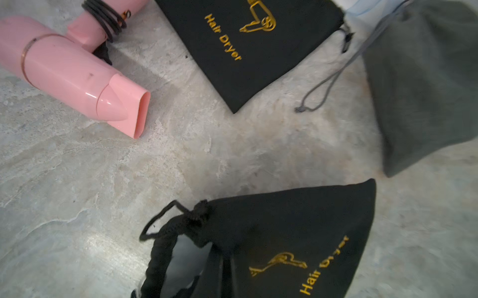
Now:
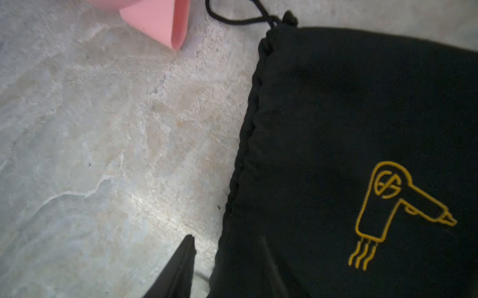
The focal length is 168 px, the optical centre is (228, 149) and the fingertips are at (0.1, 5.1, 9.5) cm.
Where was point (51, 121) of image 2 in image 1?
[51, 173]
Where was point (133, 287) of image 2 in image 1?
[92, 283]
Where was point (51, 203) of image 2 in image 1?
[41, 227]
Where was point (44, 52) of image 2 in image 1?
[54, 132]
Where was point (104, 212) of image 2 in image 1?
[79, 232]
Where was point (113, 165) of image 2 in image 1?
[90, 201]
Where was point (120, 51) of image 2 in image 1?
[103, 135]
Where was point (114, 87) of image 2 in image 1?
[97, 155]
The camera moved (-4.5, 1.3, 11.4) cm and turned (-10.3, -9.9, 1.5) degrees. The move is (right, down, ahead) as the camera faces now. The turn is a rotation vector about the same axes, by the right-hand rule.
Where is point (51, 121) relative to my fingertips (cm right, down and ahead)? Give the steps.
Match in image 1: (51, 173)
Lens distortion: small
Corrected for the turn = (51, 173) rotated by (10.3, 9.9, -1.5) degrees = (105, 145)
Shift in x = 105 - 51 = 54 px
Pixels from centre = 105 - 228 = -123 px
Depth = (focal length × move right - pixels from centre × move ahead) / shift = (168 × (-4.5) - (-123) × 11.4) / 54 = (-756 - (-1402.2)) / 54 = 646.2 / 54 = 12.0 cm
Right of the camera = (x - centre x) × depth / focal length = (51 - 228) × 12.0 / 168 = -12.6 cm
Down from the camera = (y - centre y) × depth / focal length = (121 - 149) × 12.0 / 168 = -2.0 cm
From the fingertips = (right, down, depth) - fingertips = (-12.6, -2.0, 12.0) - (0.1, 5.1, 9.5) = (-12.7, -7.1, 2.5) cm
Is that point where the fingertips would close? no
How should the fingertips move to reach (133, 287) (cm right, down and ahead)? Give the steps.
Match in image 1: (92, 283)
Lens distortion: small
Corrected for the turn = (92, 283) rotated by (10.3, 9.9, -1.5) degrees = (148, 231)
Shift in y = 231 - 287 = -56 px
Pixels from centre = 231 - 149 = 82 px
Depth = (focal length × move down - pixels from centre × move ahead) / shift = (168 × 1.3 - 82 × 11.4) / (-56) = (218.4 - 934.8) / (-56) = -716.4 / (-56) = 12.8 cm
Right of the camera ≈ -7.3 cm
Down from the camera ≈ 9.9 cm
From the fingertips = (right, down, depth) - fingertips = (-7.3, 9.9, 12.8) - (0.1, 5.1, 9.5) = (-7.4, 4.8, 3.3) cm
Is that point where the fingertips would close? no
